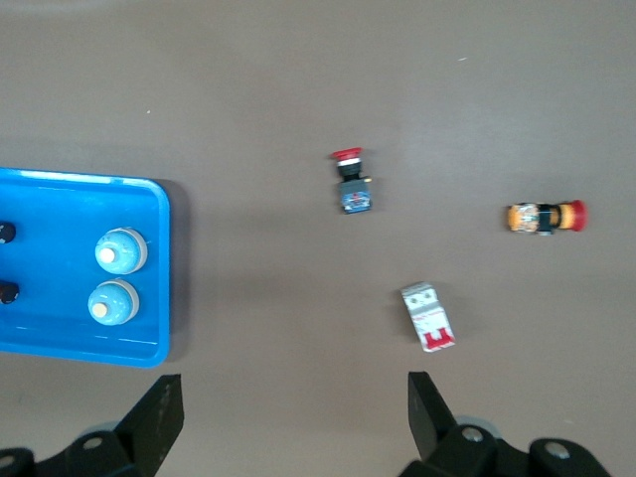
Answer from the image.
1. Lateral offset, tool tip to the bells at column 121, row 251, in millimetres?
Left by 246 mm
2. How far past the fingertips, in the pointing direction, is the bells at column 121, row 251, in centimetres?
34.3 cm
